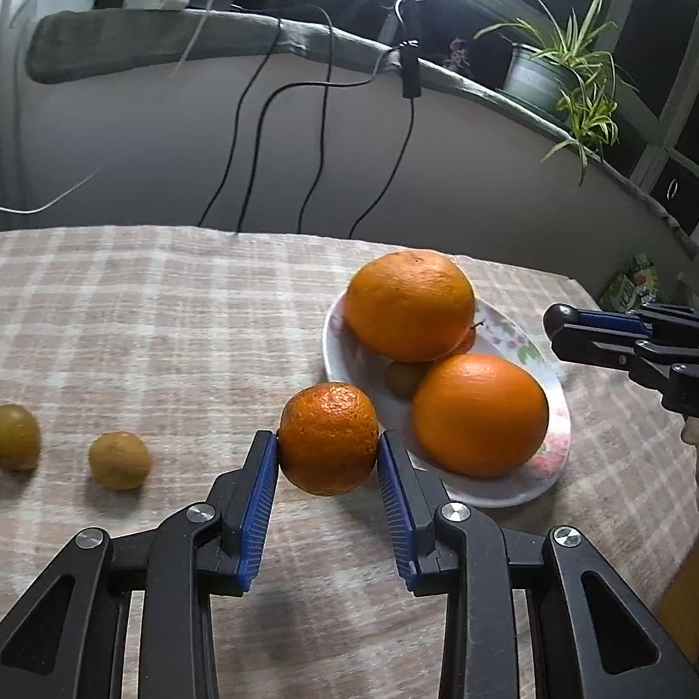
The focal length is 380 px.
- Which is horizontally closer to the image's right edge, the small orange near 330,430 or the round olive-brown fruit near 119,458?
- The small orange.
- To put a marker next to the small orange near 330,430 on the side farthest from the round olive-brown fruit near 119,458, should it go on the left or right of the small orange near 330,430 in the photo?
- Right.
